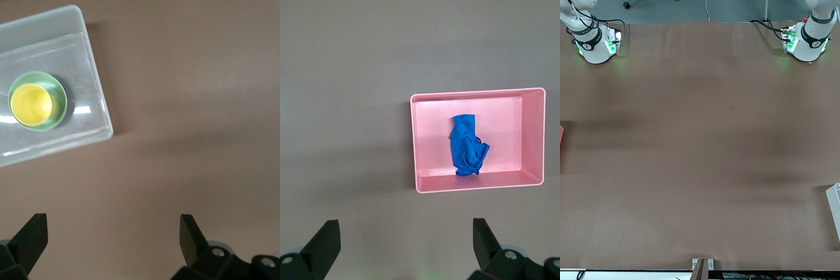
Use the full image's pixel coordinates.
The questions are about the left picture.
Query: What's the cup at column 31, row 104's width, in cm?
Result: 10.8
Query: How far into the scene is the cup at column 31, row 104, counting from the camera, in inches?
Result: 17.5
